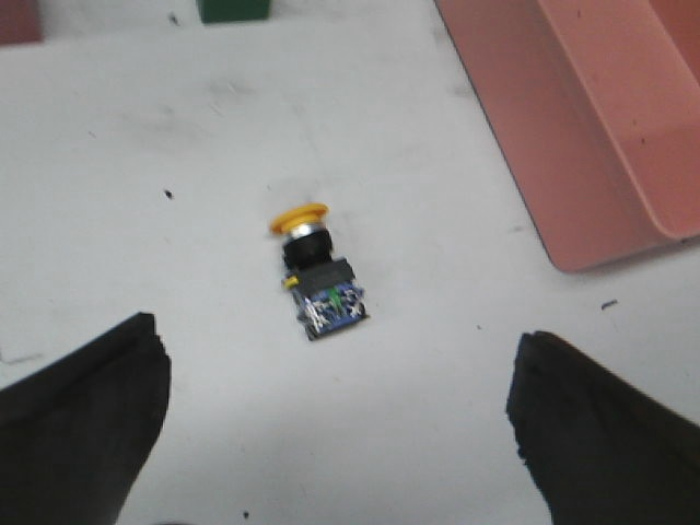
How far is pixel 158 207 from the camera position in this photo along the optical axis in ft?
1.069

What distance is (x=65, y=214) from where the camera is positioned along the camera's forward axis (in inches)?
12.27

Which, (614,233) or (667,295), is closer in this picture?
(614,233)

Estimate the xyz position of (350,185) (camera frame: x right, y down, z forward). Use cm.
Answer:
(0.0, -3.6, 36.2)

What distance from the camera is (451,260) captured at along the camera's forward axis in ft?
1.176

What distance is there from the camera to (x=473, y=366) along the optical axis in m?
0.336

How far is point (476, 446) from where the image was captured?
0.319 metres

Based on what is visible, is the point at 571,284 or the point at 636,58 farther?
the point at 636,58

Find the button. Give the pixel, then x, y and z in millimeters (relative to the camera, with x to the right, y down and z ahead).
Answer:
[318,275], at (-18, 21, 305)

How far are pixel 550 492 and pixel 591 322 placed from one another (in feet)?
0.992

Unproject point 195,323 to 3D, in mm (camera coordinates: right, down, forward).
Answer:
(-89, 48, 307)

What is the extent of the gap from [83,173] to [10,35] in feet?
0.334

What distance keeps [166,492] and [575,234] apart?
279 mm

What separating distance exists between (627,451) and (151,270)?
283mm

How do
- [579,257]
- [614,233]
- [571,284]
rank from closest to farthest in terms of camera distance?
[614,233] → [579,257] → [571,284]

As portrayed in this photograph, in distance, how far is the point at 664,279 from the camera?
393 mm

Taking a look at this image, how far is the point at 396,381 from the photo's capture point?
322 millimetres

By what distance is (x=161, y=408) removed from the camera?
0.328ft
